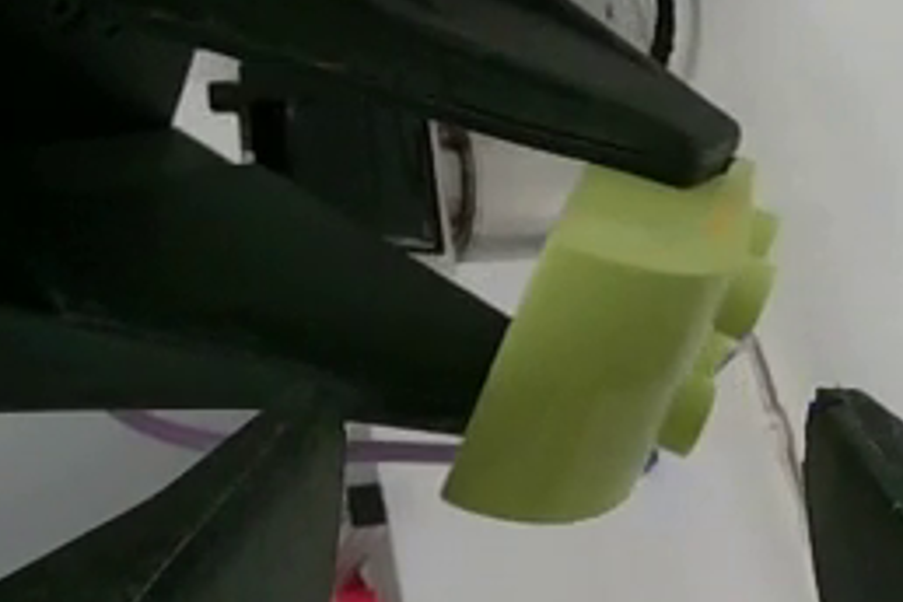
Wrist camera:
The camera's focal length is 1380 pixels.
The estimate for the length of the lime green lego at 656,278 is 4 centimeters.
From the image, the width of the lime green lego at 656,278 is estimated at 2 centimeters.
The lime green lego at 656,278 appears at a camera distance of 13 centimeters.
